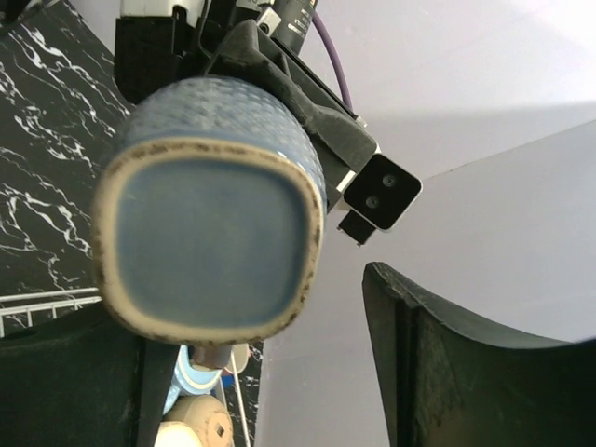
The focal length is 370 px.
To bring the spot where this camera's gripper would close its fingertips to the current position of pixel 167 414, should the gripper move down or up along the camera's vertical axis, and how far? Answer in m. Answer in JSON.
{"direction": "down", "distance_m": 0.215}

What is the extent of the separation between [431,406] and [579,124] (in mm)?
991

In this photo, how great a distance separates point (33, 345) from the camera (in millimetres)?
66

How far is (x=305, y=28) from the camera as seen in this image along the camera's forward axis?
25.7 cm

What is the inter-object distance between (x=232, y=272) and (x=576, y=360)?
54mm

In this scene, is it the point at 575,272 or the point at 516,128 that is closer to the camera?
the point at 575,272

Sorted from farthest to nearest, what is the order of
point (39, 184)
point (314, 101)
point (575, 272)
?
point (575, 272) → point (39, 184) → point (314, 101)

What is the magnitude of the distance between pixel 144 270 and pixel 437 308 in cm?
6.8

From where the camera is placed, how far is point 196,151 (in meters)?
0.062

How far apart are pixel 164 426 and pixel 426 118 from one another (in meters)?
0.769

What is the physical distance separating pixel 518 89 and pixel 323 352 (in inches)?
27.36

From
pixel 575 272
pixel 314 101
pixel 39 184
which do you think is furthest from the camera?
pixel 575 272

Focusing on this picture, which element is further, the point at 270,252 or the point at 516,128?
the point at 516,128

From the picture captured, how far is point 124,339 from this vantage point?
3.50 inches

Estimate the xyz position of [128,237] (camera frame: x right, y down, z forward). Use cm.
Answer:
(-3.0, 0.2, 6.4)

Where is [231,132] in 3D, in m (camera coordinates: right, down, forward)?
(-0.012, -0.017, 0.065)

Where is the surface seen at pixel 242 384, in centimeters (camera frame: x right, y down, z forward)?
(-11.4, 32.0, 74.3)

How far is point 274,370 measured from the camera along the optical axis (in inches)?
32.51

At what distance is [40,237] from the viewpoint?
1.541 ft

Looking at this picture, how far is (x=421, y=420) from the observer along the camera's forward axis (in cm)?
8.7

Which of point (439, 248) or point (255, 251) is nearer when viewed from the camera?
point (255, 251)

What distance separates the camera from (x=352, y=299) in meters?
0.851

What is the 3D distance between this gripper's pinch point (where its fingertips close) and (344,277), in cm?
76.5

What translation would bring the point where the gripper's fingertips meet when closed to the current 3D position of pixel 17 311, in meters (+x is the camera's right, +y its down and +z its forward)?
(-0.284, 0.071, 0.227)

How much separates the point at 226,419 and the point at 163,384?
422 mm

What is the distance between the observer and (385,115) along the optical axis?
826 mm

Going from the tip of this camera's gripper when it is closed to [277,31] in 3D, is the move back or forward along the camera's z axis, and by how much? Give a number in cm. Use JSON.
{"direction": "forward", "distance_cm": 9.5}
